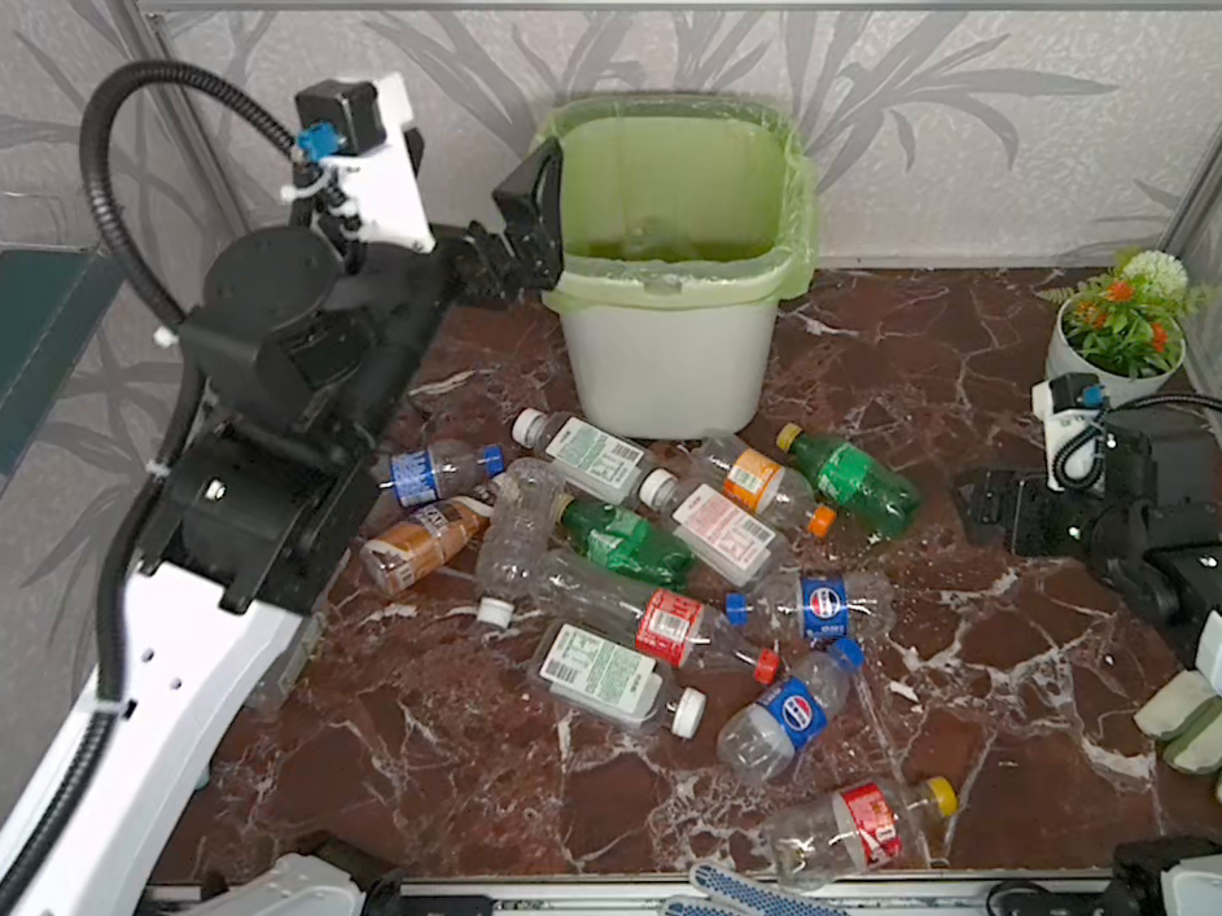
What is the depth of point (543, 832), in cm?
81.1
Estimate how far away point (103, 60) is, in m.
0.965
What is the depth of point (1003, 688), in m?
0.891
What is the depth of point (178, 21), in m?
1.009
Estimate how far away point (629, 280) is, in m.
0.811
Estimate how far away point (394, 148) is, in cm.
47.6
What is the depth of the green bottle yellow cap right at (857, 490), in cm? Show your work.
Edge pixels: (796, 459), (918, 522)
Physical size: about 13.8 cm
Size in the image = sqrt((918 - 796)^2 + (522 - 459)^2) = 137 px
Focal length: about 950 px
Depth = focal length * physical size / size in the image = 950 * 13.8 / 137 = 95.7 cm
